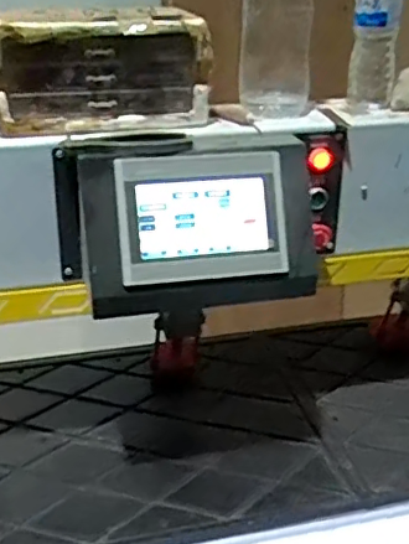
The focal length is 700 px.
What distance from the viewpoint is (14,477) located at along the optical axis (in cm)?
96.7

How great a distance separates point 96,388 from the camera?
1.17 m

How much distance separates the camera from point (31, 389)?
1.16 metres

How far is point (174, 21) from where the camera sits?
0.82m

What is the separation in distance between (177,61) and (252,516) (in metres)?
0.59

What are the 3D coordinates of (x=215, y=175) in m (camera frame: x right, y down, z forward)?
(0.012, -0.114, 0.814)

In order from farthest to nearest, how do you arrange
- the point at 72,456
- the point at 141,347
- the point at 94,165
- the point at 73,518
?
the point at 141,347 → the point at 72,456 → the point at 73,518 → the point at 94,165

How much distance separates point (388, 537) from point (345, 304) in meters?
0.46

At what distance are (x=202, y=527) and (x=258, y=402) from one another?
0.25 metres

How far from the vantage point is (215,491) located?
94.1cm

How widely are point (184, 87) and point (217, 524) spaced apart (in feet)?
1.84

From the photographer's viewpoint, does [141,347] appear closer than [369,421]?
No

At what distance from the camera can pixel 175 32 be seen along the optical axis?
0.81 metres

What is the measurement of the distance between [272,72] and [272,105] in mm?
45

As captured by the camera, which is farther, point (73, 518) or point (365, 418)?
point (365, 418)

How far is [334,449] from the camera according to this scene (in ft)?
3.40

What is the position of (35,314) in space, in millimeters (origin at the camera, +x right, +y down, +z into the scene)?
(-219, 54, 899)

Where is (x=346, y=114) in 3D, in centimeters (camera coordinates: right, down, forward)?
(19.3, -21.5, 94.4)

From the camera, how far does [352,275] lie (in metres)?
1.01

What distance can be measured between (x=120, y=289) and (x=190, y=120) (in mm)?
236

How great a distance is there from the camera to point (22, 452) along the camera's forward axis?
101.5cm

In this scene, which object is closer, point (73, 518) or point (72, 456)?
point (73, 518)

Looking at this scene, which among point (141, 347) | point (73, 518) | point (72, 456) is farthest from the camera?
point (141, 347)
